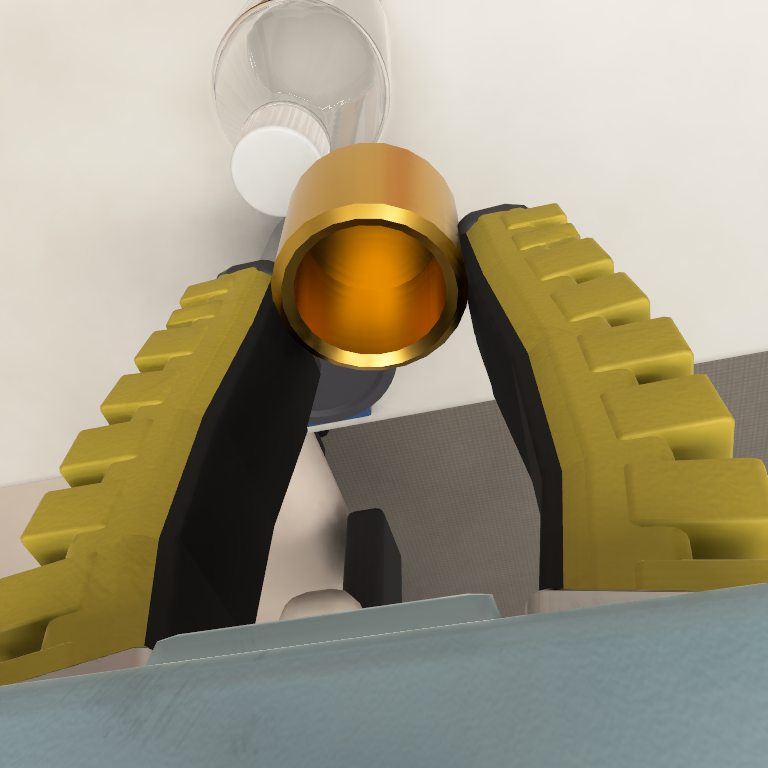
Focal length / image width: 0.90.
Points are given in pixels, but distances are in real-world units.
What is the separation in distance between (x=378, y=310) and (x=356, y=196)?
34 millimetres

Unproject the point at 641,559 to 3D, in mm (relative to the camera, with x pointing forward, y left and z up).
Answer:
(64, -24, -16)

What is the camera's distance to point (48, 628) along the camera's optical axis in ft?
0.248

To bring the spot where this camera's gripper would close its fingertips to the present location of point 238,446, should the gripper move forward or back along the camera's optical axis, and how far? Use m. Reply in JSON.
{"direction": "back", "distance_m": 0.032}

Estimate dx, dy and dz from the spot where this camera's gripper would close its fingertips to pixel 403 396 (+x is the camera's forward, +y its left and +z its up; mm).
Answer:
(271, -12, -22)

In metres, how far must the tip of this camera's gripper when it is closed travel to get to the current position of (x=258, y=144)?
0.071

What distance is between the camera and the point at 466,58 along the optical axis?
289mm

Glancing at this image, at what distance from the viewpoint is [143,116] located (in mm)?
306

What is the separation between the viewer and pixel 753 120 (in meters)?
0.304

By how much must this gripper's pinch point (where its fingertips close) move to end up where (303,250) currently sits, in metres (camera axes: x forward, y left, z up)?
(-0.019, 0.014, 0.009)

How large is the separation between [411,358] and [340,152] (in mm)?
42

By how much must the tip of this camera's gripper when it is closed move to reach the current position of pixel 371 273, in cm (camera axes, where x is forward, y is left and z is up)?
(1.1, 0.3, 0.9)

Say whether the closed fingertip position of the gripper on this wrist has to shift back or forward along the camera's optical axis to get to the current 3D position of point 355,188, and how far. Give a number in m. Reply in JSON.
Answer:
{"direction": "back", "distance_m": 0.020}

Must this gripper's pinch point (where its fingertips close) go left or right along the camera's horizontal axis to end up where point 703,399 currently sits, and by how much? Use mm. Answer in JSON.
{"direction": "right", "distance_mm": 35}

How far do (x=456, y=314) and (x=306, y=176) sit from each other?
0.041 meters

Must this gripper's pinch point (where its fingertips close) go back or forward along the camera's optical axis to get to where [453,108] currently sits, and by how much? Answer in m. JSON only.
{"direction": "forward", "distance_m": 0.162}

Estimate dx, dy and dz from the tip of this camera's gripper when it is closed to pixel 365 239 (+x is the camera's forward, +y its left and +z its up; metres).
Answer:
(0.006, 0.004, 0.016)

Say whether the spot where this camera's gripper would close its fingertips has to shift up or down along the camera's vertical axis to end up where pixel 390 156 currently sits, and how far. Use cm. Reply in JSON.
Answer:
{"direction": "up", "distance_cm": 2.8}

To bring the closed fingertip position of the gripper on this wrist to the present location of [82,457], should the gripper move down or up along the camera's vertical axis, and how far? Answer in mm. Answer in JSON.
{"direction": "down", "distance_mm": 25}

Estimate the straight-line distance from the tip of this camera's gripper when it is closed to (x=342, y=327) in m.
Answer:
0.009
